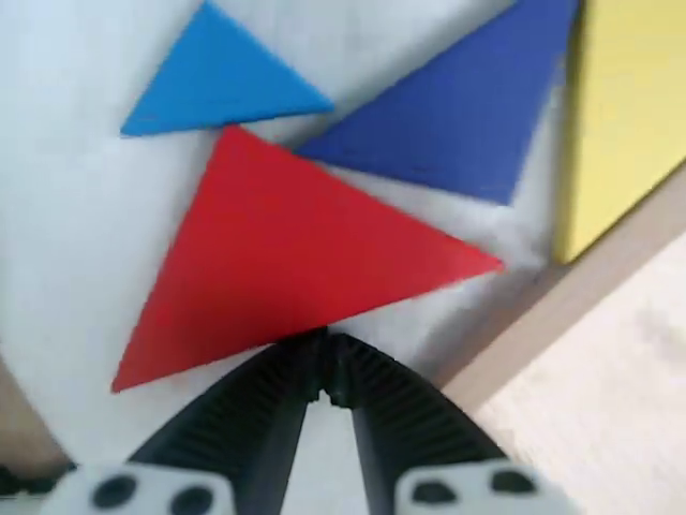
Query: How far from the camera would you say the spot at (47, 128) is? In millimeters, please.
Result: That's 122 millimeters.
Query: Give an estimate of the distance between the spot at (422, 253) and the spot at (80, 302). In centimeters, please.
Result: Roughly 9.2 centimeters.
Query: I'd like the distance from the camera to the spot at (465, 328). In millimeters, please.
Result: The depth is 126 millimeters.
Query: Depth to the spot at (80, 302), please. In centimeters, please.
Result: Approximately 13.2 centimeters.
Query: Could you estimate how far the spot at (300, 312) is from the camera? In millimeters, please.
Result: 125 millimeters.
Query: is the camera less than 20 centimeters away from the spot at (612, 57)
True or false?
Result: true
